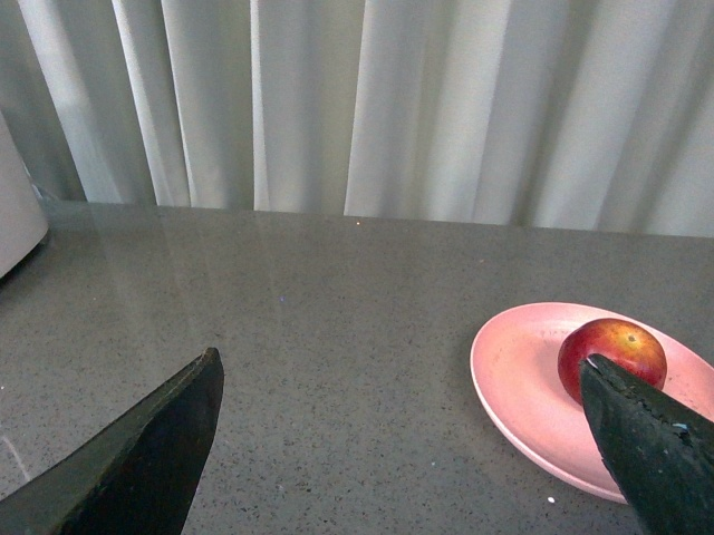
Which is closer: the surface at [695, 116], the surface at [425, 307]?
Closer: the surface at [425, 307]
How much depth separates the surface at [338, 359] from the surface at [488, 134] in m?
0.194 m farther.
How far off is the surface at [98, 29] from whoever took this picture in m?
The depth is 0.628 m.
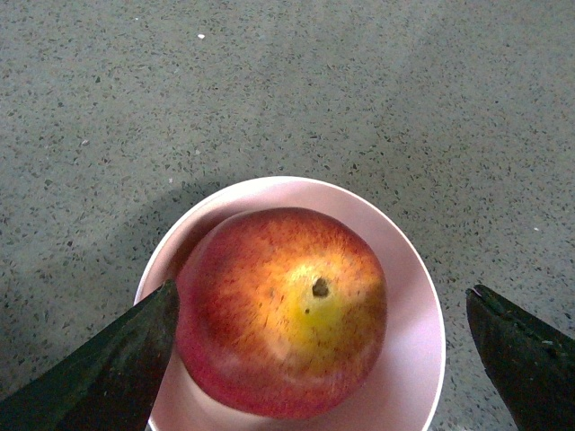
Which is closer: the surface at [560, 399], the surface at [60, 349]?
Closer: the surface at [560, 399]
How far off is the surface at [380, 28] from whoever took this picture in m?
The depth is 0.282 m.
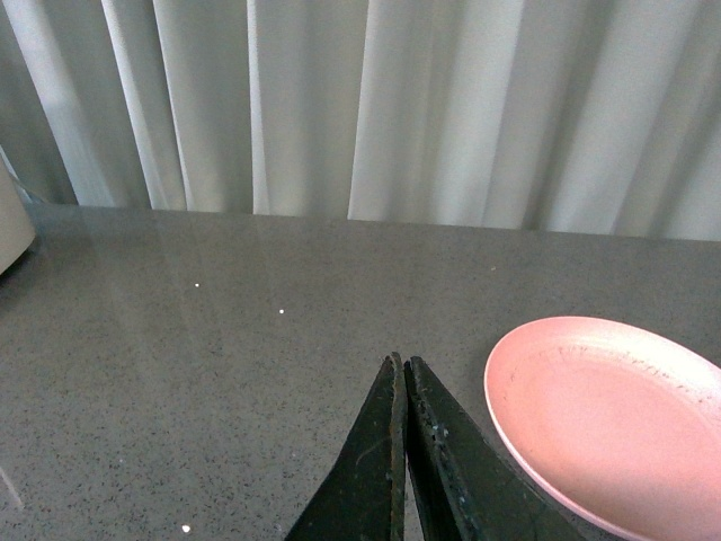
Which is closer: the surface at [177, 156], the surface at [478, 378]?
Closer: the surface at [478, 378]
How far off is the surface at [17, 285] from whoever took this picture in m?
The depth is 0.560 m.
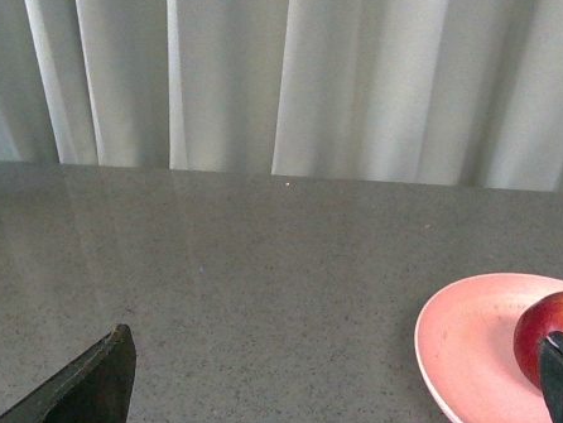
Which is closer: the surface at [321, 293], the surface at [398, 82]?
Closer: the surface at [321, 293]
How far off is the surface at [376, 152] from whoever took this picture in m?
The depth is 0.720 m.
